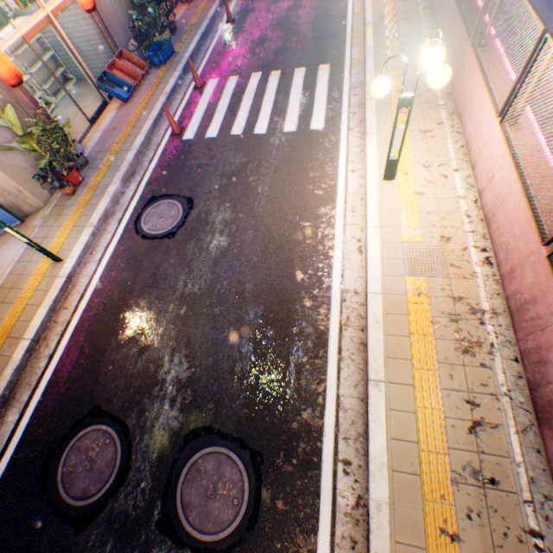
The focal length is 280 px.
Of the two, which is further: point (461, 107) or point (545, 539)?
point (461, 107)

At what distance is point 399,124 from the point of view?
645 centimetres

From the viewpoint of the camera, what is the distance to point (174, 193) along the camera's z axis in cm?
702

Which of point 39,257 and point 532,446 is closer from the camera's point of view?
point 532,446

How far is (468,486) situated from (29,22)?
13.0 m

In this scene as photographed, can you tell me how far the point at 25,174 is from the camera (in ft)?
22.4

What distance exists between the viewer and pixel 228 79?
935 centimetres

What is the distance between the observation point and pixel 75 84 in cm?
1087

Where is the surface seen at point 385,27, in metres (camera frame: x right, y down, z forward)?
(3.44, -7.85, 8.71)

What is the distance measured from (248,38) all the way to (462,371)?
42.5ft

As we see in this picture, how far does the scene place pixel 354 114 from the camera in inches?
285

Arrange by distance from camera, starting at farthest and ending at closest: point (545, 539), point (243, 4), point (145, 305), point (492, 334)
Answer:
1. point (243, 4)
2. point (145, 305)
3. point (492, 334)
4. point (545, 539)

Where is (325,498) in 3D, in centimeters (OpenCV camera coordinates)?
(63, 289, 359)

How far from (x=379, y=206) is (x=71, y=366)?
660 centimetres

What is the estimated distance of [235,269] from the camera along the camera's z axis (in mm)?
5566

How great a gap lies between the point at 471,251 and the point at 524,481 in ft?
10.4

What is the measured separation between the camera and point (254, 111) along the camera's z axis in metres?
8.13

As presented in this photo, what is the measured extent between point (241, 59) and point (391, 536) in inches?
508

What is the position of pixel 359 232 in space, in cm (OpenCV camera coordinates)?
(163, -88, 545)

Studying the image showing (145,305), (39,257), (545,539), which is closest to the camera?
(545,539)

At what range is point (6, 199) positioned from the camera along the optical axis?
22.1 feet

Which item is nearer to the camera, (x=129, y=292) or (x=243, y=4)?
(x=129, y=292)

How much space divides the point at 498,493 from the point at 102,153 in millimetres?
10977
